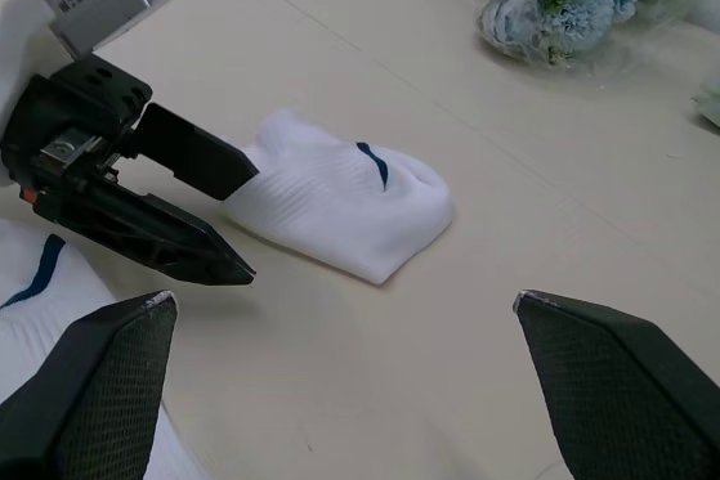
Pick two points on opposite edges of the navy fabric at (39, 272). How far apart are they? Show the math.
True size ≈ 3.3 cm
Edges: (21, 301), (62, 240)
Apparent size = √((62 − 21)² + (301 − 240)²) = 73 px
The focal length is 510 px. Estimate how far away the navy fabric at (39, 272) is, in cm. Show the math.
Depth = focal length × true size / apparent size = 510 × 3.3 / 73 = 23.1 cm
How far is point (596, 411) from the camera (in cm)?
7.7
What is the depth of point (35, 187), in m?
0.190
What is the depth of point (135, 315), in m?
0.083
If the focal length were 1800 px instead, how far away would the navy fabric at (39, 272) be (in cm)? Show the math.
Depth = focal length × true size / apparent size = 1800 × 3.3 / 73 = 81.4 cm
